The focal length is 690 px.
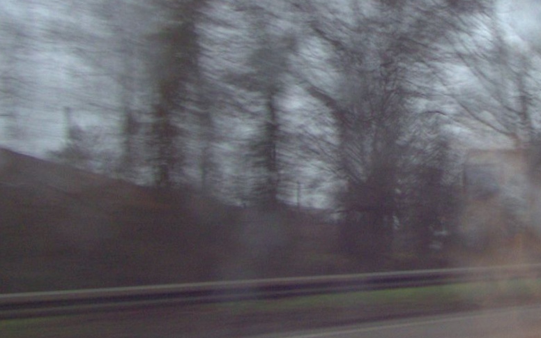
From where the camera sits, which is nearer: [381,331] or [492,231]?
[381,331]

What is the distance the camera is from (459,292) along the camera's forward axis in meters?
13.9

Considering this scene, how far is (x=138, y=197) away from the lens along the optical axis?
15.7 m

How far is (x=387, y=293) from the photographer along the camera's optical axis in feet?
46.5

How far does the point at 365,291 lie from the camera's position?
14.6 m

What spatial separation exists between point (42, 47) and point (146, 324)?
4319mm

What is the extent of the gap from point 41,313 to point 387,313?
5.26 m

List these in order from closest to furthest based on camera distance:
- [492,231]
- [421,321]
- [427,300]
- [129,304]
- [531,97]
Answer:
[129,304] → [421,321] → [427,300] → [492,231] → [531,97]

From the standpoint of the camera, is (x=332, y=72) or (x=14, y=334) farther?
(x=332, y=72)

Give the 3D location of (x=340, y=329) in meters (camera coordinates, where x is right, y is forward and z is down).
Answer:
(1.03, 10.03, 2.28)

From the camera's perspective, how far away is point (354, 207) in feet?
58.8

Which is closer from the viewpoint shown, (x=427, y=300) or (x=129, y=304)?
(x=129, y=304)

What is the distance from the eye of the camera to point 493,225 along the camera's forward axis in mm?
19157

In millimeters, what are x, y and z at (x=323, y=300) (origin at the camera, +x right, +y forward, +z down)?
(1026, 13176, 2425)

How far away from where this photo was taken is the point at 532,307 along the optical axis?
12.3 metres

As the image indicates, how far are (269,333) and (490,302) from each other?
17.0 feet

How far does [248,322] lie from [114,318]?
82.9 inches

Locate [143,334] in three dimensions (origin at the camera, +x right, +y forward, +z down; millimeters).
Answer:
(-1645, 9441, 2117)

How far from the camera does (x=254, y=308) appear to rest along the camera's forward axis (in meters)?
12.1

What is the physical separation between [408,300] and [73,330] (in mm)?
6084

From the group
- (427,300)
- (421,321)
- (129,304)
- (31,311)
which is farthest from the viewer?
(427,300)

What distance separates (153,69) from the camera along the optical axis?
13.8 m

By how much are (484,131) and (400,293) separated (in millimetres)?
9078
